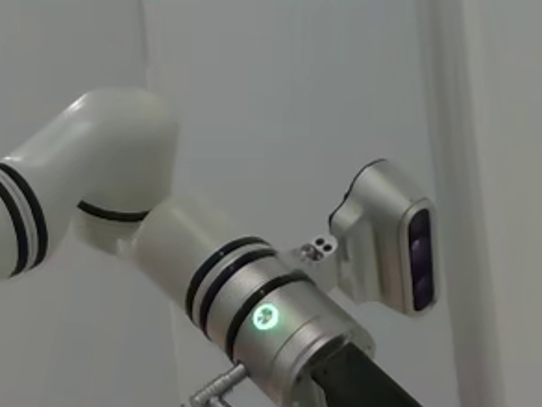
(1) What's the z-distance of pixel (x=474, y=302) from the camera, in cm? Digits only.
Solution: 149.6
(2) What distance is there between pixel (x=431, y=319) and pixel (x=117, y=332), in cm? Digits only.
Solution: 43.3
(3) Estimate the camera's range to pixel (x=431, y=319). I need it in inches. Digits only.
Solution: 59.2
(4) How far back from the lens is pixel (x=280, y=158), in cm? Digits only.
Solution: 154.6
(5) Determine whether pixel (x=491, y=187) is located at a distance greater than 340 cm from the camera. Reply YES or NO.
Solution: NO.
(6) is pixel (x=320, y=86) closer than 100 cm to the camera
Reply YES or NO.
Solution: NO.
